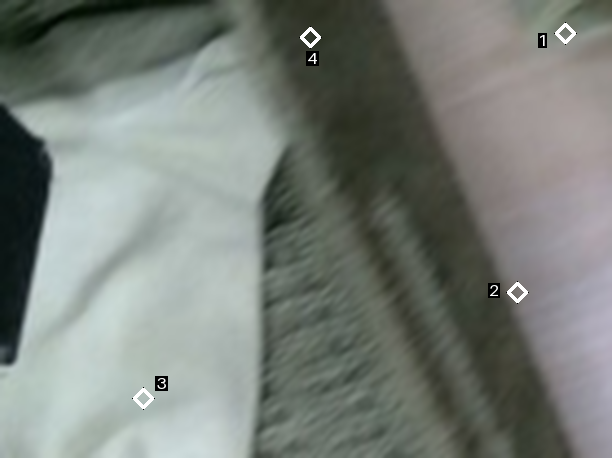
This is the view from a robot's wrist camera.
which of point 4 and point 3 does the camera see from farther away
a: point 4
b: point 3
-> b
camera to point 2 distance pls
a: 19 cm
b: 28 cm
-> b
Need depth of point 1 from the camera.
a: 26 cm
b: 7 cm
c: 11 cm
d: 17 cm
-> a
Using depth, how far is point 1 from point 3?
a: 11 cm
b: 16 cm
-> b
